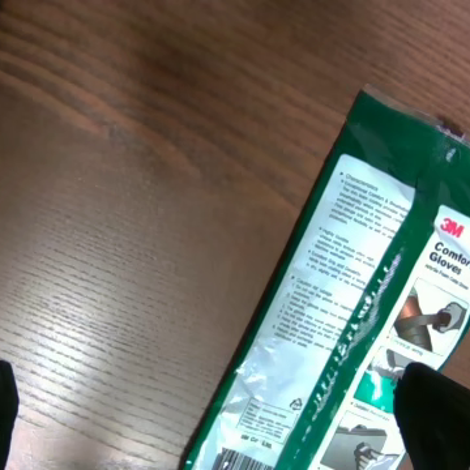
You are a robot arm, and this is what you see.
How far left/right must the TCP travel to sit in line with the packet at column 418, row 210 in cm? -> right: 13.2
After a 7.7 cm push forward along its pointing axis, is the end effector still shy of the packet at column 418, row 210? Answer yes or no. -> Yes.
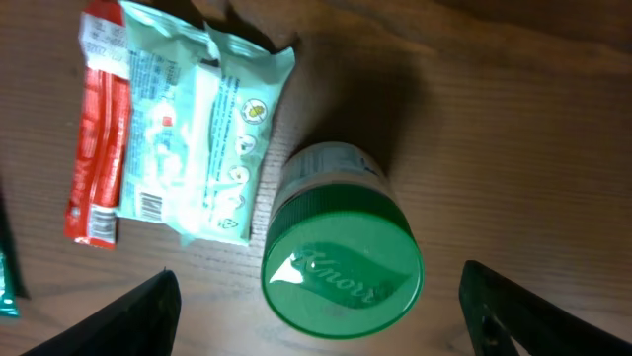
How far left/right must the TCP travel to sit in line with the packet at column 91, row 219 in cm? -> left: 14.0
After a 5 cm push forward along its pointing axis, is the end effector still shy of the packet at column 91, row 219? Answer yes or no. -> Yes.
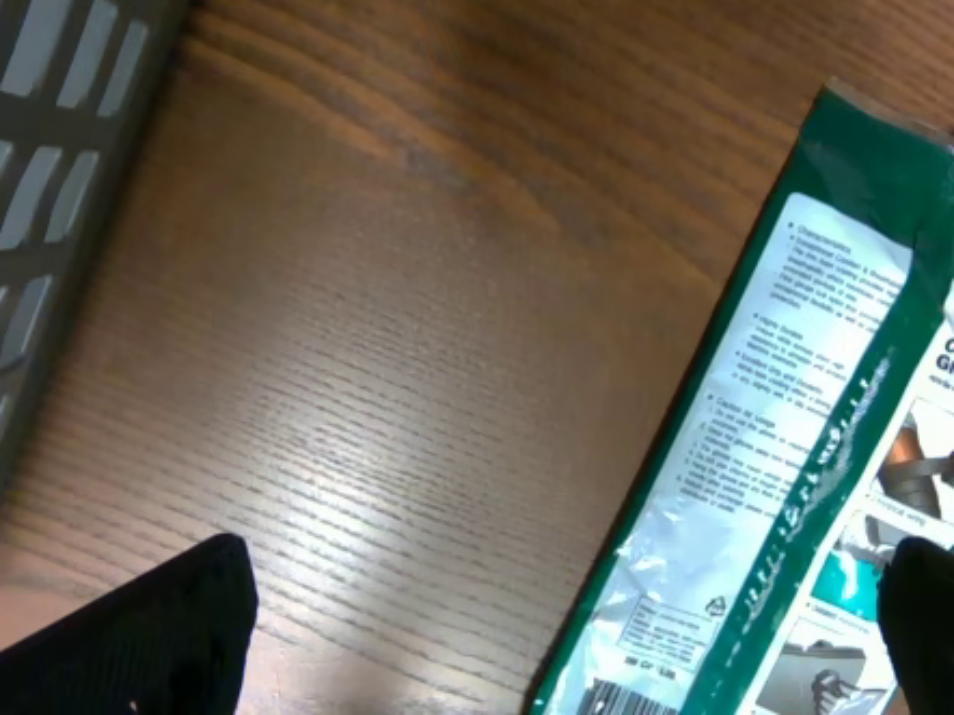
How far left/right must the TCP travel to sit in line with the packet at column 918, row 284 in cm? -> right: 13.0
After a 30 cm push forward along its pointing axis, is the end effector still shy of the packet at column 918, row 284? Answer yes or no. -> No.
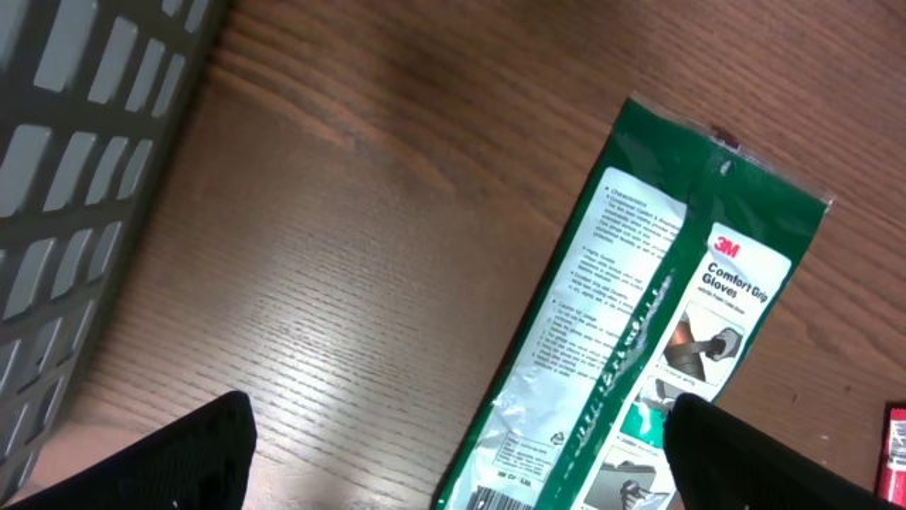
How far left/right must the TCP travel to sit in line with the packet at column 690, row 228 in cm? -> right: 13.2
After a 8 cm push forward along its pointing axis, is the end effector still shy of the packet at column 690, row 228? Answer yes or no. -> Yes.
